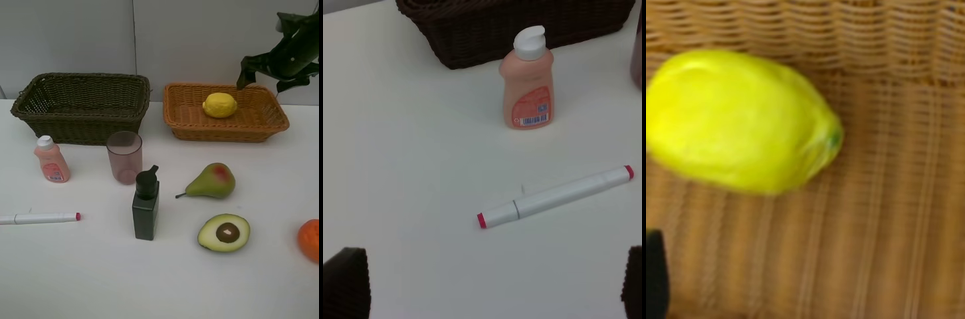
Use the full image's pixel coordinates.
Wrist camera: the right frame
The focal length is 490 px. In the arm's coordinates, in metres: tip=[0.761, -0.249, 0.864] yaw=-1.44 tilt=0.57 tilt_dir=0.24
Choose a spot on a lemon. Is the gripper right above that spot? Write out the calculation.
Lemon: pixel (738, 121)
Where the gripper would land: (873, 234)
Error right in the image ~ -0.052 m
Error up in the image ~ 0.046 m
Image right, in the arm's axes = (cos(yaw), sin(yaw)) = (cos(-1.44), sin(-1.44)) = (0.130, -0.991)
Image up, in the arm's axes = (-sin(yaw), cos(yaw)) = (0.991, 0.130)
Move = error right * image right + error up * image up = -0.052 * (0.130, -0.991) + 0.046 * (0.991, 0.130) = (0.039, 0.058) m
New position = tip + move = (0.761, -0.249) + (0.039, 0.058) = (0.800, -0.191) m
Distance to move = sqrt(0.039**2 + 0.058**2) = 0.070 m
Lined up (within 0.02 m)? 0.070 >= 0.02, so no
